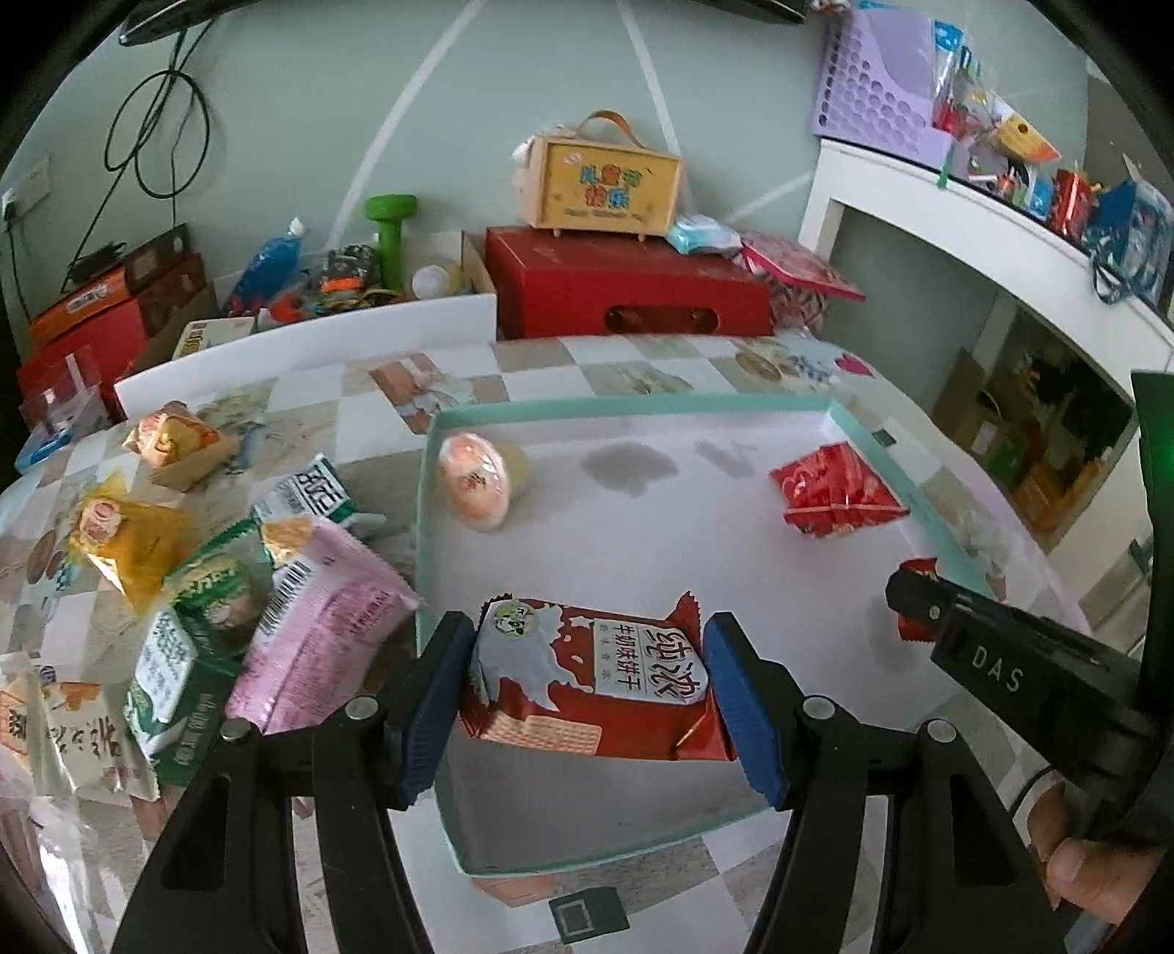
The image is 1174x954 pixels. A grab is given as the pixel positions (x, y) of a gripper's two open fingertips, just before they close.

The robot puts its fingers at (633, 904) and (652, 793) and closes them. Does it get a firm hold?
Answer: Yes

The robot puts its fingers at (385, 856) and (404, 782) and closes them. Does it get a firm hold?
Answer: No

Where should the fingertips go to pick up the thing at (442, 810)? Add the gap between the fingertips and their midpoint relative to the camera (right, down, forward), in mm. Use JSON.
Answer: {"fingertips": [[606, 895], [613, 816]], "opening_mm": 31, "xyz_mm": [9, 121, 121]}

